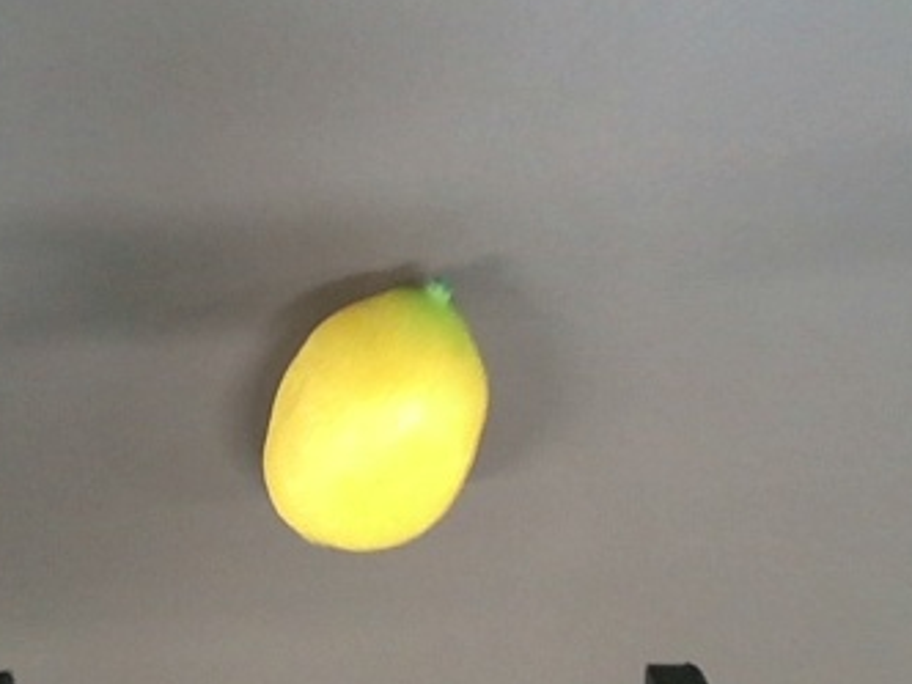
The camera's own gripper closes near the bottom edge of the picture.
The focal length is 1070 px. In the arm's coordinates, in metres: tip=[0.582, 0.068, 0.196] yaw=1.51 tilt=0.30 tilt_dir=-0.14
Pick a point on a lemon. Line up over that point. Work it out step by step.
Lemon: pixel (383, 399)
Where the gripper would land: (377, 238)
Error right in the picture ≈ 0.003 m
Error up in the picture ≈ -0.025 m
Picture right, in the arm's axes = (cos(yaw), sin(yaw)) = (cos(1.51), sin(1.51)) = (0.061, 0.998)
Picture up, in the arm's axes = (-sin(yaw), cos(yaw)) = (-0.998, 0.061)
Move = error right · picture right + error up · picture up = 0.003 · (0.061, 0.998) + (-0.025) · (-0.998, 0.061) = (0.025, 0.001) m
New position = tip + move = (0.582, 0.068) + (0.025, 0.001) = (0.607, 0.069) m
Length of the move = √(0.025² + 0.001²) = 0.025 m
Lined up to begin with (within 0.02 m)? 0.025 ≥ 0.02, so no
